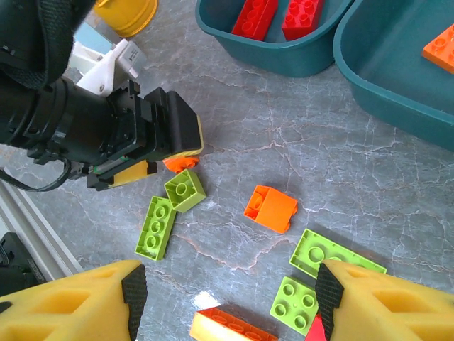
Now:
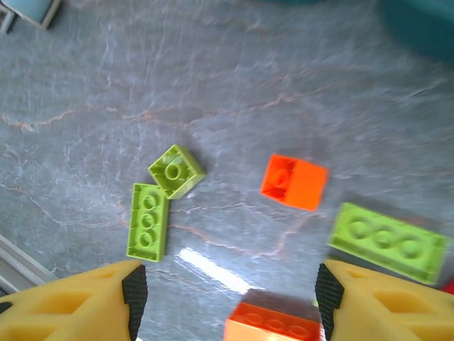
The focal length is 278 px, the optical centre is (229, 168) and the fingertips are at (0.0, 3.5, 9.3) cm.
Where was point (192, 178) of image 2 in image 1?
[194, 195]
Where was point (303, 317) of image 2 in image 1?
[263, 329]
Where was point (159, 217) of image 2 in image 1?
[165, 225]
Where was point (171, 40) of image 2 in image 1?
[202, 95]
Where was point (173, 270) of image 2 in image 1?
[167, 272]
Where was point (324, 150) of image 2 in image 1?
[300, 187]
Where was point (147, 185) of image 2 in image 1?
[162, 199]
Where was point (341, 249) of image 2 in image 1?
[302, 270]
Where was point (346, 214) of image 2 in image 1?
[308, 239]
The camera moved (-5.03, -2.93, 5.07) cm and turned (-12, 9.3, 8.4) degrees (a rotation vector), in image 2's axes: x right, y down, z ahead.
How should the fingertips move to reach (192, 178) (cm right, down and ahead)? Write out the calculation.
In image 1: (194, 195)
Lens distortion: small
Corrected for the turn = (194, 195) rotated by (12, -9.3, -8.4) degrees = (147, 145)
Disparity in x = 147 - 192 = -45 px
Pixels from centre = 147 - 229 = -82 px
Depth = (focal length * move right - pixels from centre * move ahead) / disparity = (278 * (-5.03) - (-82) * 5.07) / (-45) = (-1398.34 - (-415.74)) / (-45) = -982.6 / (-45) = 21.8 cm
Right of the camera = (x - centre x) * depth / focal length = (192 - 229) * 21.8 / 278 = -2.9 cm
Down from the camera = (y - centre y) * depth / focal length = (178 - 168) * 21.8 / 278 = 0.8 cm
Offset = (right, down, depth) - fingertips = (-2.9, 0.8, 21.8) - (0.0, 3.5, 9.3) = (-2.9, -2.7, 12.5) cm
Between the fingers? no
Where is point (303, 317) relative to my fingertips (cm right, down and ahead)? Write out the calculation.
In image 1: (263, 329)
Lens distortion: small
Corrected for the turn = (263, 329) rotated by (12, -9.3, -8.4) degrees = (234, 255)
Disparity in x = 234 - 303 = -69 px
Pixels from centre = 234 - 229 = 5 px
Depth = (focal length * move right - pixels from centre * move ahead) / disparity = (278 * (-5.03) - 5 * 5.07) / (-69) = (-1398.34 - 25.35) / (-69) = -1423.69 / (-69) = 20.6 cm
Right of the camera = (x - centre x) * depth / focal length = (303 - 229) * 20.6 / 278 = 5.5 cm
Down from the camera = (y - centre y) * depth / focal length = (317 - 168) * 20.6 / 278 = 11.0 cm
Offset = (right, down, depth) - fingertips = (5.5, 11.0, 20.6) - (0.0, 3.5, 9.3) = (5.5, 7.5, 11.3) cm
Between the fingers? no
